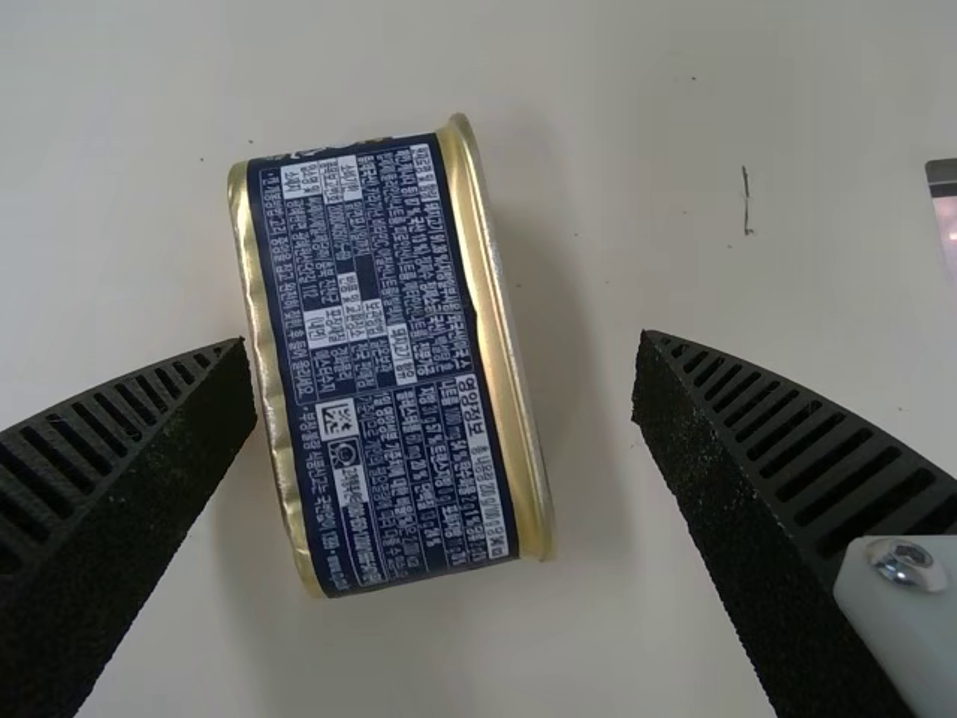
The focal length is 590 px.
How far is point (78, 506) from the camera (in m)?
0.07
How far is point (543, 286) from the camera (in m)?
0.18
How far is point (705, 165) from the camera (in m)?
0.19
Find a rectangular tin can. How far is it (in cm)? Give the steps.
Location: (398, 361)
Endpoints: (341, 149), (431, 576)
Size in pixels = sqrt((431 - 341)^2 + (576 - 149)^2) = 436 px
Actual size: about 8.8 cm
Depth = focal length * actual size / size in pixels = 590 * 8.8 / 436 = 11.9 cm
